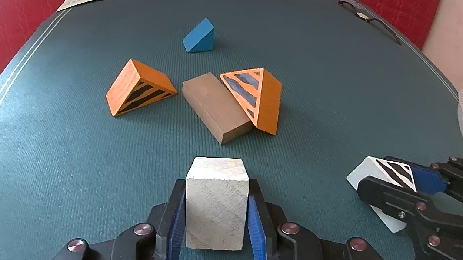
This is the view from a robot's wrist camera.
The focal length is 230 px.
Is the small blue wedge narrow enough for the robot's fingers, which open to 0.071m? Write 1 for yes and 0 for no. 1
in the photo, does the plain brown block at x=216, y=107 have to go down or up to get to the small blue wedge? up
